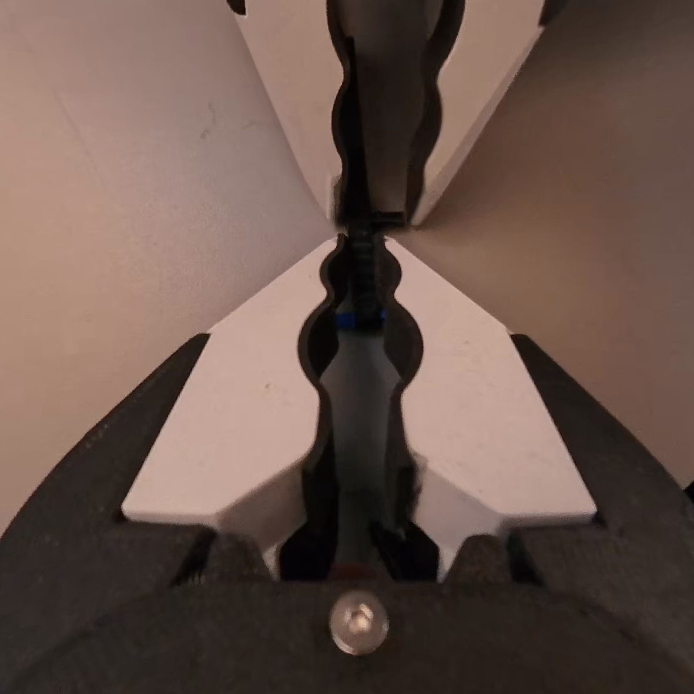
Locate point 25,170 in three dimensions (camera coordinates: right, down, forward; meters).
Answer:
(-0.104, -0.059, 0.152)

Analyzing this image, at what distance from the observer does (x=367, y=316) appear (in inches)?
5.72

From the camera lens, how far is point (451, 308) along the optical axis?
101 mm

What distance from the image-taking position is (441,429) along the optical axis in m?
0.077

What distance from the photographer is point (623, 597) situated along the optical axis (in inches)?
2.26

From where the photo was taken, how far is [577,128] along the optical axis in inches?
6.24

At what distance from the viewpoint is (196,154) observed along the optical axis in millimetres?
154

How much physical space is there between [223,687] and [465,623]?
0.024 metres

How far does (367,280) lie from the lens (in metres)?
0.147

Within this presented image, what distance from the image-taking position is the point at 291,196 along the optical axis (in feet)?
0.504

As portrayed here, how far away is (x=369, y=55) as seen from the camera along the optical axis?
0.522ft

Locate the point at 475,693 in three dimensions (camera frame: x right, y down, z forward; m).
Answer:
(0.012, 0.032, 0.048)

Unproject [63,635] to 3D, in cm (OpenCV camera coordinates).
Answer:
(-3.1, 3.0, 5.7)
